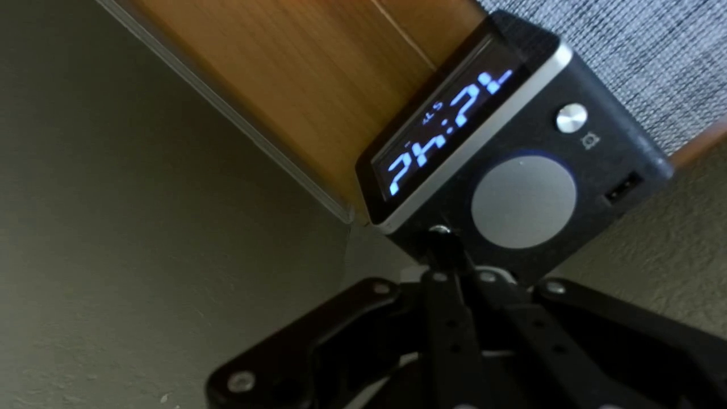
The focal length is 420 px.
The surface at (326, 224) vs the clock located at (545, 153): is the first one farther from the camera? yes
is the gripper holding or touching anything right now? its tip is right up by a small silver button on the dark digital clock and looks like it's touching or nearly touching it, but it isn't clearly gripping anything.
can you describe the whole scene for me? a dark digital clock with a lit display, silver knobs and a big round silver disc sits at an angle on an orange-brown wooden surface. there's woven grey fabric at the top right and plain grey-green surfaces on the left and lower right. a black gripper reaches in from the bottom.
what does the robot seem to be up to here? probably pressing a clock button
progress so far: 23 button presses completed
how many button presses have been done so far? 23 button presses have been completed so far.
